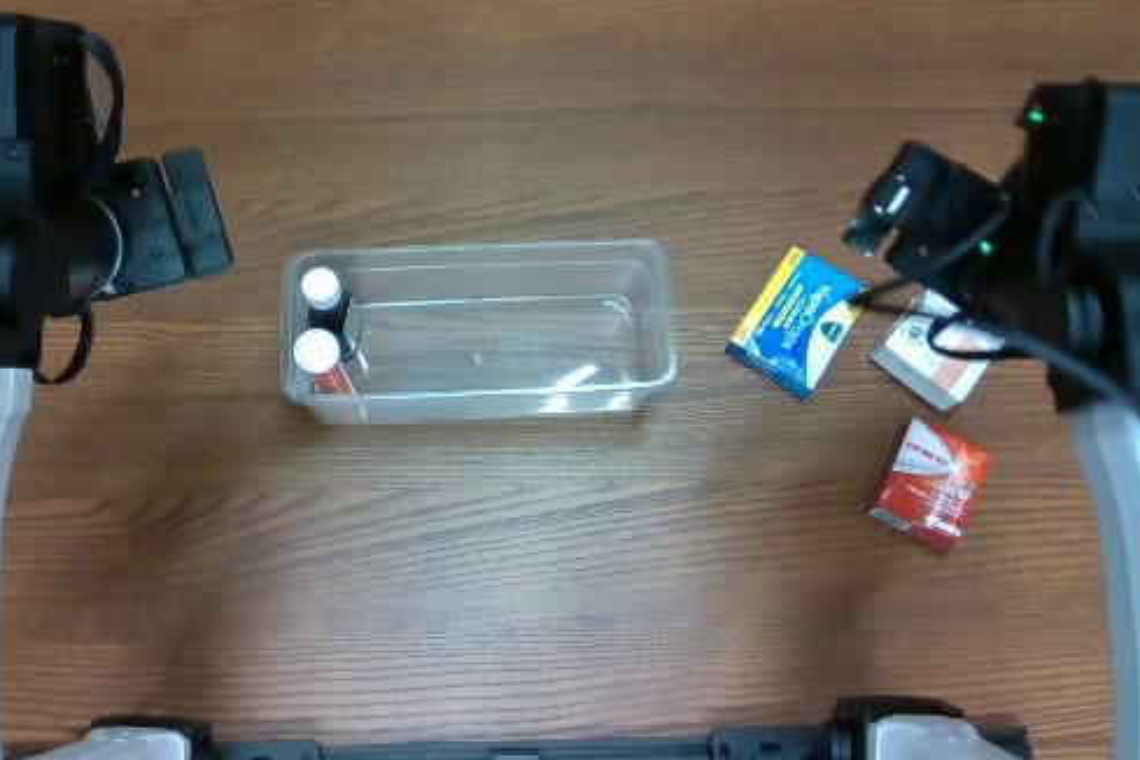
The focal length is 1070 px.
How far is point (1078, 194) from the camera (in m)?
0.478
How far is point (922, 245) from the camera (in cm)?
59.6
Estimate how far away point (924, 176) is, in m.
0.606
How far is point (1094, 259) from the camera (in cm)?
43.4
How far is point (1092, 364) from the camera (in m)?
0.435
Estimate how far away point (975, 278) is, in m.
0.557
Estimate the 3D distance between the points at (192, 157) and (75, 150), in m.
0.120
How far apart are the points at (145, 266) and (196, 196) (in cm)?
4.8
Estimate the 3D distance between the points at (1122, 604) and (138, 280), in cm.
47.3
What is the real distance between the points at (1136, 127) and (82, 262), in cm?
46.0
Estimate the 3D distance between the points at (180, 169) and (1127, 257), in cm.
44.8
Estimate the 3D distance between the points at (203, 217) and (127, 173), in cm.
4.6
